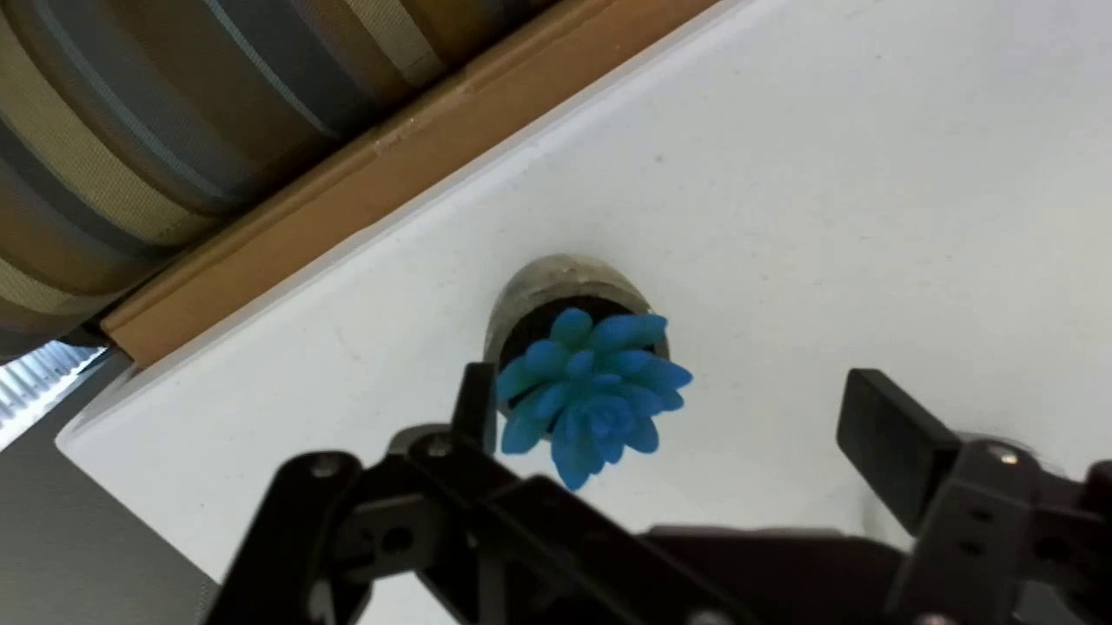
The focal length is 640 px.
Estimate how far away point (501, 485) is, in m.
0.098
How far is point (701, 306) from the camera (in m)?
0.252
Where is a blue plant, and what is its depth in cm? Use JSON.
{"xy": [592, 384], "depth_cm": 18.3}
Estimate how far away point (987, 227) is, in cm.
24.8
